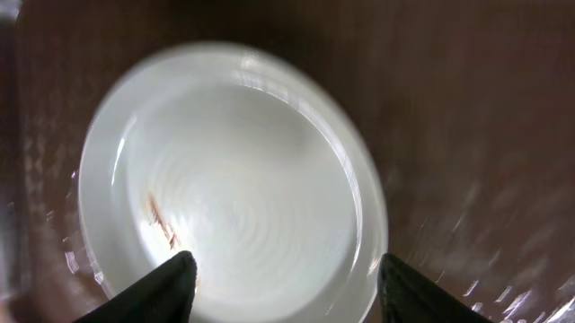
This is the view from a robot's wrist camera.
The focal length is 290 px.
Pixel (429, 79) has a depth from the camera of 138 mm.
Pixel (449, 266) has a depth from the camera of 147 mm.
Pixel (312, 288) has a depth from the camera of 171 mm.
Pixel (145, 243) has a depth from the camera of 203 mm.
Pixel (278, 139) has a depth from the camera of 164 mm.
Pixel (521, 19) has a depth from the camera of 124 mm.
